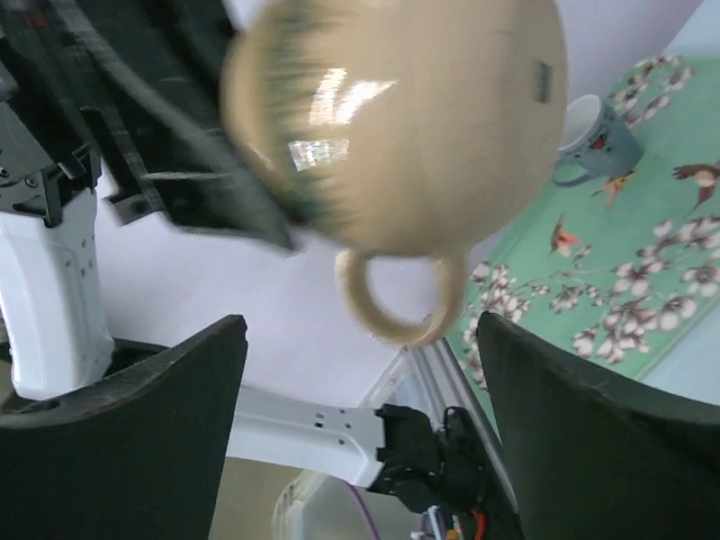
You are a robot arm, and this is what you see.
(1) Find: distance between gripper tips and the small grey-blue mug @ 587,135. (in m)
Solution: 0.430 meters
